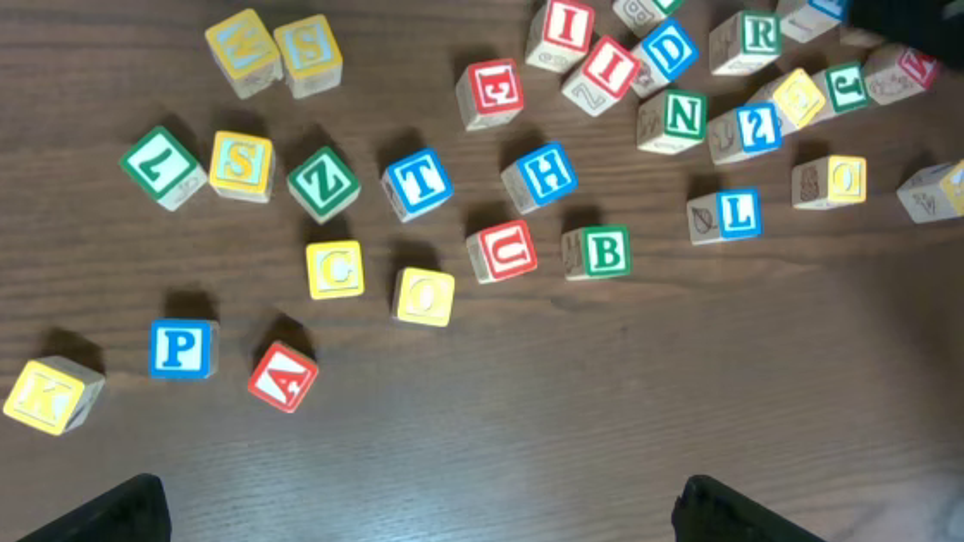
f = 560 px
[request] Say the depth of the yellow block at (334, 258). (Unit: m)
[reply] 0.311 meters.
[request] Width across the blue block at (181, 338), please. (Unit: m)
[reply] 0.034 meters.
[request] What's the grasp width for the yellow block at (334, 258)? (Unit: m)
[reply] 0.029 meters.
